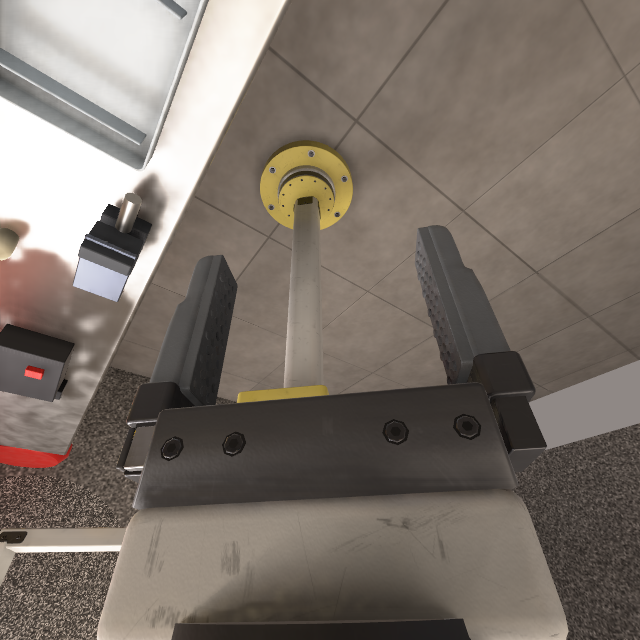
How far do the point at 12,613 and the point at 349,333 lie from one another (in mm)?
2086

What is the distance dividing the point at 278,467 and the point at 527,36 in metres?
1.42

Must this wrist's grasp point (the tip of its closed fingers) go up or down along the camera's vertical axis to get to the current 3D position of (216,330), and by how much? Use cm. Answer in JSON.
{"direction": "down", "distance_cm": 2.6}

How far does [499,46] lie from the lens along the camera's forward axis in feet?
3.38

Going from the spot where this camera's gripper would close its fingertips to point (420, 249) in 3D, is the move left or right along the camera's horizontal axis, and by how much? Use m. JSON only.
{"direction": "right", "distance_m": 0.034}

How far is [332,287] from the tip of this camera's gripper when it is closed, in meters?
1.69

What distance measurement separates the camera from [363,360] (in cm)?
235.5

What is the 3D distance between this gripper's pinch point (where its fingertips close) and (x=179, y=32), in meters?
0.36

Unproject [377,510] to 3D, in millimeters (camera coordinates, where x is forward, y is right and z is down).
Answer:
(56, 9, 31)

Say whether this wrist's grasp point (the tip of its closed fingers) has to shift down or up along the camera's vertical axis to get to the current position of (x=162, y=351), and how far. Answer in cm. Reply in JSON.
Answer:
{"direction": "down", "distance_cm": 3.2}

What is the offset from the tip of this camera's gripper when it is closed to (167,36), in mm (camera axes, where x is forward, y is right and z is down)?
(213, -151, -258)

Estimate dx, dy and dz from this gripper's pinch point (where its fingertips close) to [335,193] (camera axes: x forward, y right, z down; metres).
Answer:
(1.193, 0.059, -0.461)

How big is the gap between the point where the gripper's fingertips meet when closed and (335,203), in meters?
1.33

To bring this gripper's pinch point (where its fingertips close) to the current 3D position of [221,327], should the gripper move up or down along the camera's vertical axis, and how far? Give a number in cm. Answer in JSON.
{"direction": "down", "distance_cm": 2.5}

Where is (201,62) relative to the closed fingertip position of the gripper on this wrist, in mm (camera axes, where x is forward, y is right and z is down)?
(232, -124, -246)

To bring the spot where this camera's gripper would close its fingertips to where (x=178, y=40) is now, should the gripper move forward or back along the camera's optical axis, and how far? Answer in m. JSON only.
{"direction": "forward", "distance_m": 0.216}

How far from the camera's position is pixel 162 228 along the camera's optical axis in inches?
20.42

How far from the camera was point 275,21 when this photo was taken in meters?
0.34

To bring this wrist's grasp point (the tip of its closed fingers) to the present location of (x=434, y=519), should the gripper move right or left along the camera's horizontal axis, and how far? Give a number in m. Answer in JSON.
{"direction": "right", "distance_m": 0.018}

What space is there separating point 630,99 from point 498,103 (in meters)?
0.44
